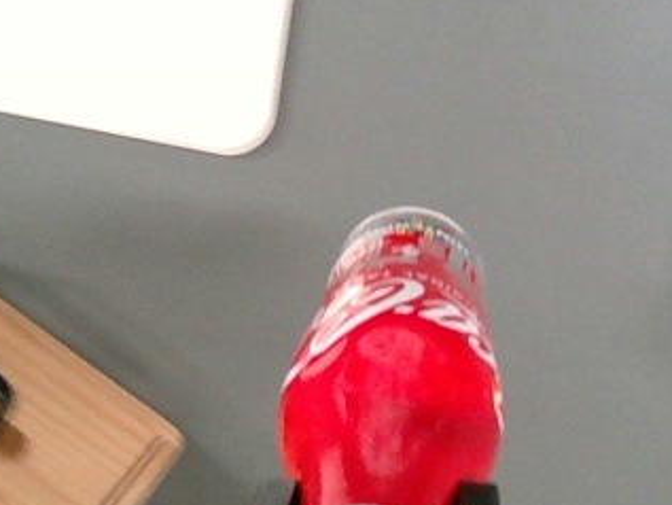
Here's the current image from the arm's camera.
distance from camera to the spot at (x=236, y=28): 56.9 cm.
the spot at (x=87, y=130) camera distance: 60.2 cm.
nearer to lens (the spot at (x=177, y=160) / the spot at (x=448, y=312)): The spot at (x=448, y=312).
measured depth of the spot at (x=656, y=223): 56.5 cm.
camera-to-spot at (x=98, y=83) distance: 59.1 cm.
depth reading for the spot at (x=136, y=315): 63.3 cm.
distance between the spot at (x=448, y=312) and the spot at (x=136, y=315): 49.5 cm.
the spot at (x=236, y=28) to the spot at (x=98, y=83) straight line: 10.6 cm.
